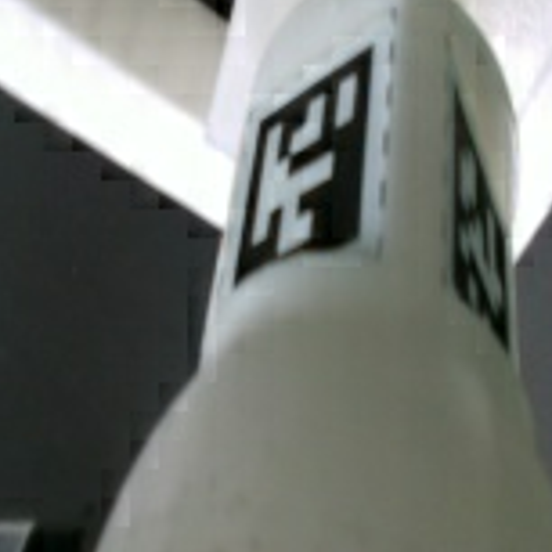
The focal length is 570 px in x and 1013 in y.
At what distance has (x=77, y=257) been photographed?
9.24 inches

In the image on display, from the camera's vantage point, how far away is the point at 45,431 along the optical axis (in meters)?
0.29

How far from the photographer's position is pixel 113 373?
0.873ft

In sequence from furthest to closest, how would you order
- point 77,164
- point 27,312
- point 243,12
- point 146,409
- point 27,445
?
point 27,445 > point 146,409 > point 27,312 > point 77,164 > point 243,12

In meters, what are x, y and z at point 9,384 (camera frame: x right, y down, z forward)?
(-0.129, 0.029, 0.279)

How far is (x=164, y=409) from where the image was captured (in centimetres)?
27.4

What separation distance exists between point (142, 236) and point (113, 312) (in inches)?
1.30

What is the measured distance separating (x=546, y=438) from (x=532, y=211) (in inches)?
4.60

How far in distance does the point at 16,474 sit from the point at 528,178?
27.7 centimetres

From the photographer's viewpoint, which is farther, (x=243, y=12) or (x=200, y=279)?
(x=200, y=279)

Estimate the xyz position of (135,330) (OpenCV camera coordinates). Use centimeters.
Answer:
(-6.2, 1.3, 25.0)

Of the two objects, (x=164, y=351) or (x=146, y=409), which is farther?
(x=146, y=409)

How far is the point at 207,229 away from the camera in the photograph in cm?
21.9

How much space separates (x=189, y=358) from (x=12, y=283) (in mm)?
77

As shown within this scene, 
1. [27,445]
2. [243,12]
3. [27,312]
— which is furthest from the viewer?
[27,445]

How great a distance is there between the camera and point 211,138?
153 millimetres

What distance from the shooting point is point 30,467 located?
0.31m

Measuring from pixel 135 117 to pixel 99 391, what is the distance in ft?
0.44

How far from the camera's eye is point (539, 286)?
0.703 feet

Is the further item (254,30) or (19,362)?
(19,362)

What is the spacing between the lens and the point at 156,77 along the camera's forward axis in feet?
0.52

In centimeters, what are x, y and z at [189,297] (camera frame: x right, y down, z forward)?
(-3.6, 0.5, 23.8)
